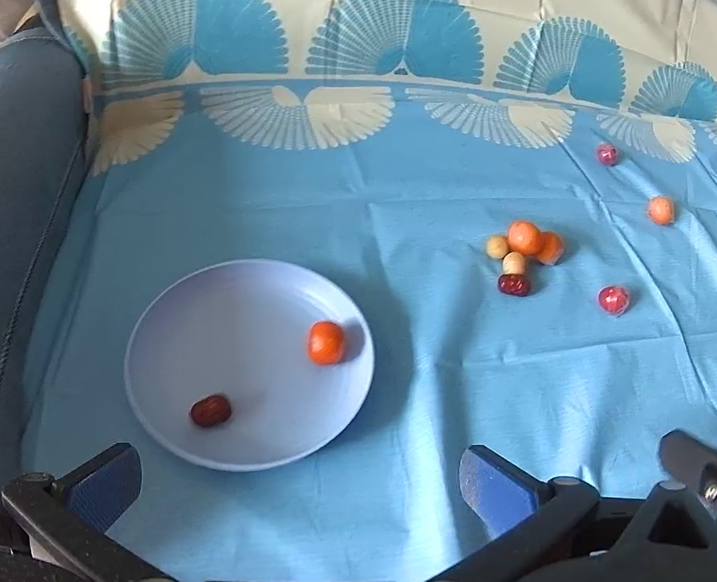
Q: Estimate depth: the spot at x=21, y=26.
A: 54.3 cm
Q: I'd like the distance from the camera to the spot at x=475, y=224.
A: 52.8 cm
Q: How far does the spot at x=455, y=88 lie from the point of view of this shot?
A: 71.2 cm
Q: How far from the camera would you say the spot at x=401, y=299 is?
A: 45.2 cm
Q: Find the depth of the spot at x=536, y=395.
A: 39.4 cm
